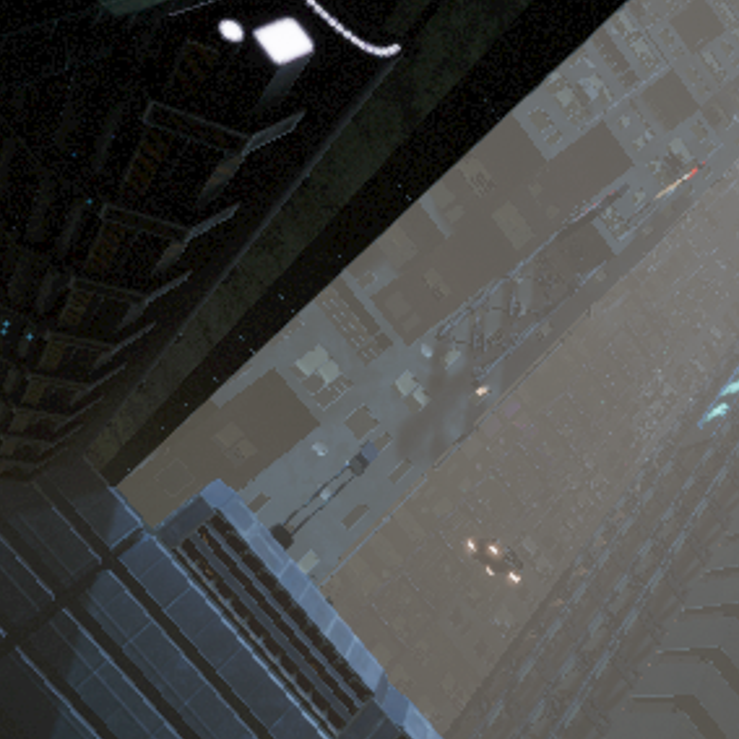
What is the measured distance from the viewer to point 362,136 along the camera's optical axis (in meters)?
7.00

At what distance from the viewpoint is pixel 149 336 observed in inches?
395

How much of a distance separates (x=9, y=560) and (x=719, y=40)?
58960 millimetres

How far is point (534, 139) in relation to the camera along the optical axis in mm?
42082

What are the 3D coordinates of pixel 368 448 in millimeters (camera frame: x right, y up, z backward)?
(63, -2144, -22429)

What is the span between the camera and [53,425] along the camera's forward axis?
12.0 m

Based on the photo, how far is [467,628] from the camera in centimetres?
6136

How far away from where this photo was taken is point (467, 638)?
60.9m

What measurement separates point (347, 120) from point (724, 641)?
3844 centimetres

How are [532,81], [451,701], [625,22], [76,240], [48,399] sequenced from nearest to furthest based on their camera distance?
[532,81] → [76,240] → [48,399] → [625,22] → [451,701]

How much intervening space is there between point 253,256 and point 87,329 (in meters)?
1.84

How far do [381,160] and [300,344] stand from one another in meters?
28.6

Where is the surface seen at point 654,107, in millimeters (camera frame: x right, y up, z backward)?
(19387, 17626, -54923)

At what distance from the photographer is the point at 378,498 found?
34.7 metres

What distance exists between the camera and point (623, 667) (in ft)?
129

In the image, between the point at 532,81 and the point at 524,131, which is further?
the point at 524,131

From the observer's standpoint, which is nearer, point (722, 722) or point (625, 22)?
point (722, 722)

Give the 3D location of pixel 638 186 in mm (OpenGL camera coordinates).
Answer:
(15027, 10133, -44989)

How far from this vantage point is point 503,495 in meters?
68.5

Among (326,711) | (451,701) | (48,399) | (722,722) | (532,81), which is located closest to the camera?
(532,81)

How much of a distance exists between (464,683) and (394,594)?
8.71 metres

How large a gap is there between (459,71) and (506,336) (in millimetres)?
35458

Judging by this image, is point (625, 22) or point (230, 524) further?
point (625, 22)
